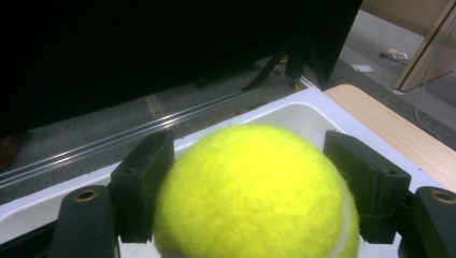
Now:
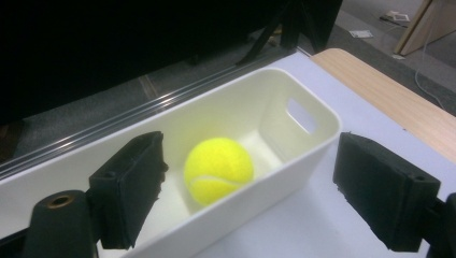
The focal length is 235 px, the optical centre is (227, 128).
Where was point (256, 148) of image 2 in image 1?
hidden
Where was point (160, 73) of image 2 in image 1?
[167, 93]
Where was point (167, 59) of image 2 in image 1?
[175, 81]
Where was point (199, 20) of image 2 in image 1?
[209, 46]
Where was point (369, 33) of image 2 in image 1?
[370, 68]
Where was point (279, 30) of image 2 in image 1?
[284, 60]
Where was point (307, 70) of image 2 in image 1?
[322, 103]
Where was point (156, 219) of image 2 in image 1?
hidden
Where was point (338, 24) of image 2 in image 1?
[341, 58]
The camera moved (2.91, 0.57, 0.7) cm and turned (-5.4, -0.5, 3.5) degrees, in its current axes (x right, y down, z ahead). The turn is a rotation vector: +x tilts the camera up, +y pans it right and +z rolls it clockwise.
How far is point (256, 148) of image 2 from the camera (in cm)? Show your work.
In image 1: hidden, so can't triangulate
Estimated depth ~ 28.2 cm
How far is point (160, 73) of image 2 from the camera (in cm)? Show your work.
In image 1: (167, 93)
Lens distortion: small
With the camera's turn undone = (167, 93) rotated by (5.4, 0.5, -3.5) degrees = (165, 74)
Shift in x = 165 - 160 = 5 px, too small to triangulate
Estimated depth ~ 136.7 cm
